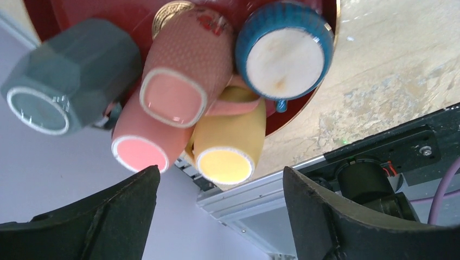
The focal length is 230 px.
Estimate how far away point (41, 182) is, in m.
0.272
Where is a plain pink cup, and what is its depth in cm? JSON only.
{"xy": [149, 143], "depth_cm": 20.8}
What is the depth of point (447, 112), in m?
0.276
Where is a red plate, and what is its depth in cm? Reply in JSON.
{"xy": [55, 14], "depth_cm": 24.5}
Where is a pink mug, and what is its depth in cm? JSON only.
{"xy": [189, 63], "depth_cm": 17.2}
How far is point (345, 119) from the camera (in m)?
0.302
